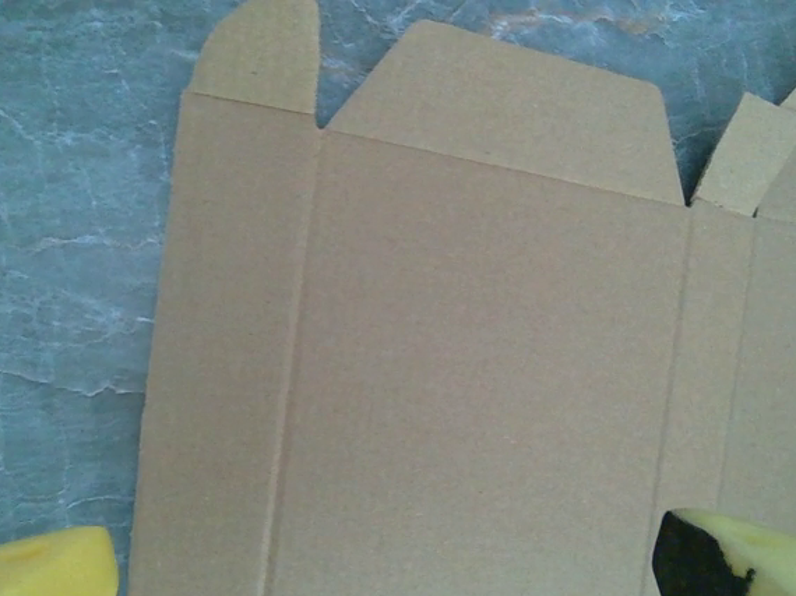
Input: what sideways move puts the gripper in line with the cardboard at pixel 458,345 (metres)?
Output: The left/right displacement of the cardboard at pixel 458,345 relative to the tool tip is 0.025 metres to the right.
Input: How much farther forward along the tool axis is the cardboard at pixel 458,345 than the fingertips (metres)?
Output: The forward offset of the cardboard at pixel 458,345 from the gripper's fingertips along the gripper's axis is 0.097 metres.
